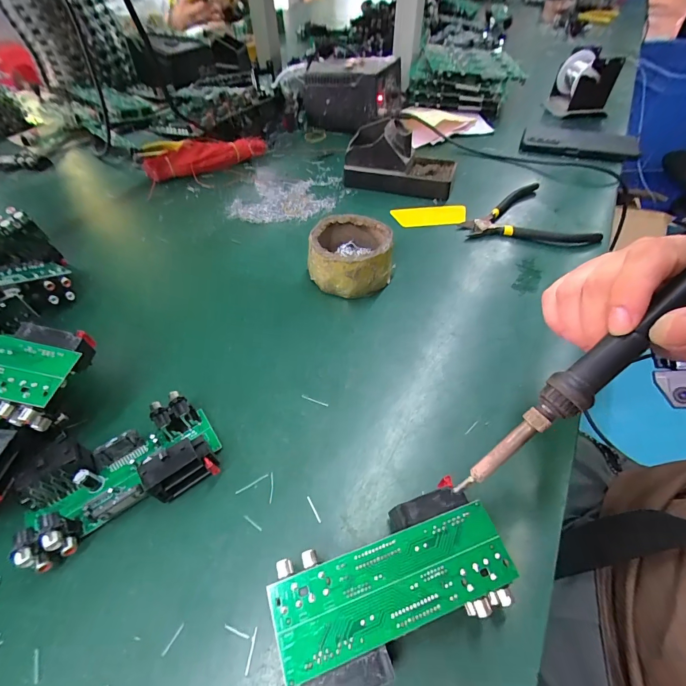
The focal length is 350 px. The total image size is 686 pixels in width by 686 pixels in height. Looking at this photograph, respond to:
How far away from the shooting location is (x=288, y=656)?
0.16 meters

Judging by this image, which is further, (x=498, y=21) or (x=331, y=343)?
(x=498, y=21)

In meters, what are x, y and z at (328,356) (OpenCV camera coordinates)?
(-0.013, 0.012, 0.313)

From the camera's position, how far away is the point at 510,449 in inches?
7.53

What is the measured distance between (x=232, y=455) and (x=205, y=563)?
0.07 m

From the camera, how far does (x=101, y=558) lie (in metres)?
0.22

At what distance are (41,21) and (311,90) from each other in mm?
608

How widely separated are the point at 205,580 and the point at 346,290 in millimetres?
255

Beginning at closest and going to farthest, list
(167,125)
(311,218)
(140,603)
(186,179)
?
1. (140,603)
2. (311,218)
3. (186,179)
4. (167,125)

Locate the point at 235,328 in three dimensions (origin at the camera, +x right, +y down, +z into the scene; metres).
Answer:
(-0.105, -0.014, 0.341)

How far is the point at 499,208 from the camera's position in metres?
0.44

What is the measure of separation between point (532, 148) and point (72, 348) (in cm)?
63.9

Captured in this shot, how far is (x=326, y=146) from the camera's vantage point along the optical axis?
599mm

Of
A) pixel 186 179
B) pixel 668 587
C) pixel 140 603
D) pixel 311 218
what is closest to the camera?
pixel 140 603

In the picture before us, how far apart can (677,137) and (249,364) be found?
1817mm

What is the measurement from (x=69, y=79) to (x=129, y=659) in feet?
3.50

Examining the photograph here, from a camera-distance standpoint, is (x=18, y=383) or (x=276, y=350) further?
(x=276, y=350)

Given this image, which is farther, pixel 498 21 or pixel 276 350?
pixel 498 21

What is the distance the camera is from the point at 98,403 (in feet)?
0.95

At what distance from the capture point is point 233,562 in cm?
21.2

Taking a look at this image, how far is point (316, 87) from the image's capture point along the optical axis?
23.11 inches

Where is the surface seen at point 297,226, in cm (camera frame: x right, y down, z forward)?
(-5.9, -14.9, 44.8)

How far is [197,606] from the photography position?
0.654 feet
